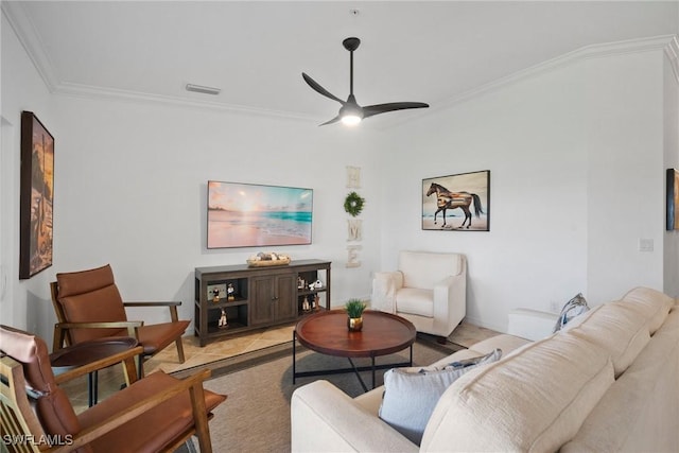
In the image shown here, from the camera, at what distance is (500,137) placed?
3.64 meters

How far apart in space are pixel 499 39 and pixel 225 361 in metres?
3.70

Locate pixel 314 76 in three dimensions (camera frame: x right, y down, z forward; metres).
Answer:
(-0.25, -1.52, 3.22)

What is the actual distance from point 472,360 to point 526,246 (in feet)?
8.68

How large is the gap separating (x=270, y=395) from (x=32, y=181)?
234 cm

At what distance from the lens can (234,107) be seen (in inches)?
156

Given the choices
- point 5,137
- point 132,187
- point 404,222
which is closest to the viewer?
point 5,137

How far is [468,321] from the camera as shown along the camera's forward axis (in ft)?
13.0

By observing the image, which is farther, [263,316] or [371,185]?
[371,185]

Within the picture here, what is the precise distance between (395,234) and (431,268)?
1.12 meters

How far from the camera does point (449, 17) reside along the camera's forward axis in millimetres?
2344

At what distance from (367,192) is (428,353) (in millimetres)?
2744

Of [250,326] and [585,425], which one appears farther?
[250,326]

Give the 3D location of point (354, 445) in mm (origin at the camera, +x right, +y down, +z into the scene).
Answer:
(46, 661, 960)

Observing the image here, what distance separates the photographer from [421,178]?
4.55m

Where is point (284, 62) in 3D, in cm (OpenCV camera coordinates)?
(-51, -153, 296)

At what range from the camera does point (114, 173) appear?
3.42m

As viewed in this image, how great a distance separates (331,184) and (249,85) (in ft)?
5.99

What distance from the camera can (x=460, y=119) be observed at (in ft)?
13.3

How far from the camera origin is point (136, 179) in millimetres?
3520

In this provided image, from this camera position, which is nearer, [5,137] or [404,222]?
[5,137]

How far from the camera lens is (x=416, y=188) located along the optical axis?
4.62 m

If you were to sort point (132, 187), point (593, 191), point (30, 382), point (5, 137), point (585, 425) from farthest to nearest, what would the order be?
point (132, 187)
point (593, 191)
point (5, 137)
point (30, 382)
point (585, 425)
